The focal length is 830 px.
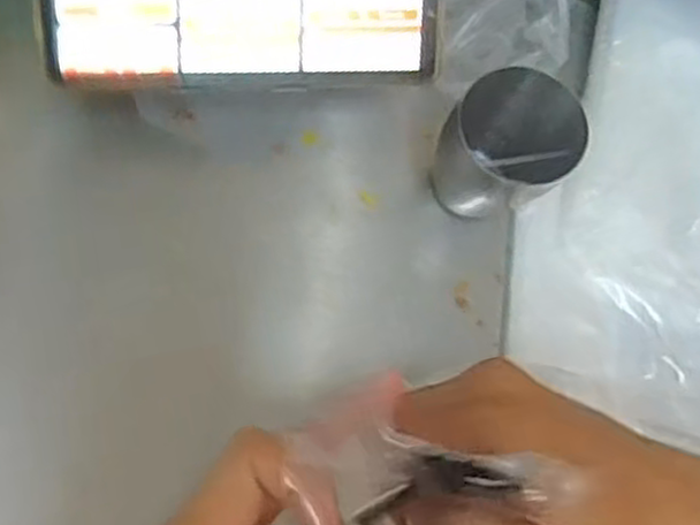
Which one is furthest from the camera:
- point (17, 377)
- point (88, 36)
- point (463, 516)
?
point (17, 377)

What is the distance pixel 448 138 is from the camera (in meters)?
0.532

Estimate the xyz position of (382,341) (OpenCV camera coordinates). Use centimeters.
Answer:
(1.9, 5.3, 59.9)

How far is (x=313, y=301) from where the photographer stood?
607mm

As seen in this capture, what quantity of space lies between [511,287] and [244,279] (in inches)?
7.30

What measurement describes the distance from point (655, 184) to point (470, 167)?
133 millimetres

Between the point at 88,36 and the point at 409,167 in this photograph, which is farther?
the point at 409,167

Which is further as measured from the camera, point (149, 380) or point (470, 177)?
point (149, 380)

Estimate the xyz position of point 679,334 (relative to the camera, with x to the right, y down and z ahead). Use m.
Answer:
(0.206, 0.043, 0.581)

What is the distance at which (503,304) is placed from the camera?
57.8 centimetres

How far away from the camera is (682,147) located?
1.908 ft

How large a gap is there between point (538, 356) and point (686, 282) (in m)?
0.109

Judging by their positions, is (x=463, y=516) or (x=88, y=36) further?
(x=88, y=36)

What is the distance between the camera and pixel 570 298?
1.898 ft

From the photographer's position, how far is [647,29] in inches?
23.54

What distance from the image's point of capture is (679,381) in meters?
0.573

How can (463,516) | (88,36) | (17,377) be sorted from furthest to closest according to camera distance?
(17,377) → (88,36) → (463,516)

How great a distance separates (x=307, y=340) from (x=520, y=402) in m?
0.319

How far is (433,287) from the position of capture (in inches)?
23.19

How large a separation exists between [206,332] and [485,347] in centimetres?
19.5

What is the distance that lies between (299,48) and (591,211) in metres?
0.223

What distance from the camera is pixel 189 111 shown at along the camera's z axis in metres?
0.574

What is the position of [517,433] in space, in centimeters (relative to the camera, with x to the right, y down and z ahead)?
(5.2, 5.5, 29.1)
